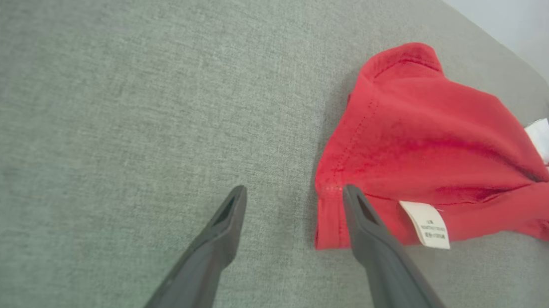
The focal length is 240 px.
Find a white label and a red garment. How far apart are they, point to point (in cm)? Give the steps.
White label: pixel (425, 216), depth ≈ 14.7 cm
Red garment: pixel (429, 144), depth ≈ 17.1 cm
Offset in the image plane ≈ 5.2 cm
Depth offset = 17.1 - 14.7 = 2.4 cm
Total distance = sqrt(offset in the image plane^2 + depth offset^2) = sqrt(5.2^2 + 2.4^2) = 5.7 cm
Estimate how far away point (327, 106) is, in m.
0.161
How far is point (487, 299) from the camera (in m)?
0.191
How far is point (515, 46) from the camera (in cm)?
58.9
